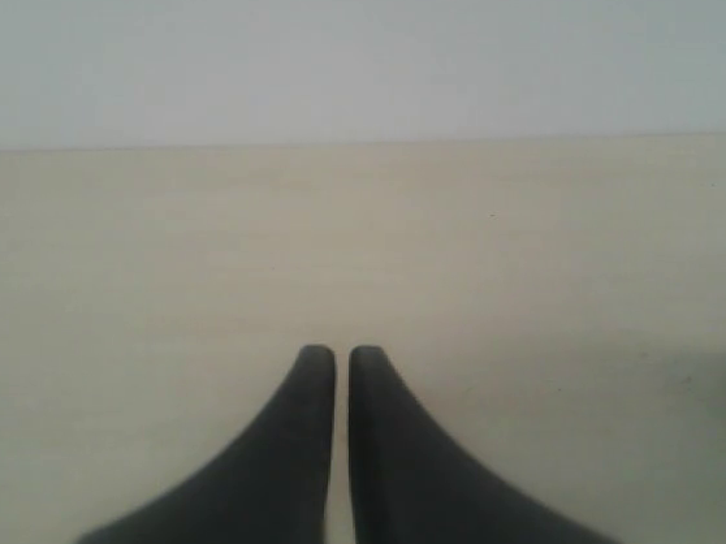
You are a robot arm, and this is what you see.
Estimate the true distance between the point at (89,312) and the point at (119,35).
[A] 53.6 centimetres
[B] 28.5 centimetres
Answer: [B]
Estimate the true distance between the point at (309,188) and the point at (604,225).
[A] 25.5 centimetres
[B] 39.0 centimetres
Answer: [A]
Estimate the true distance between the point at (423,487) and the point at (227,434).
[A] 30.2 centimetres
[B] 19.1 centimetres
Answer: [A]
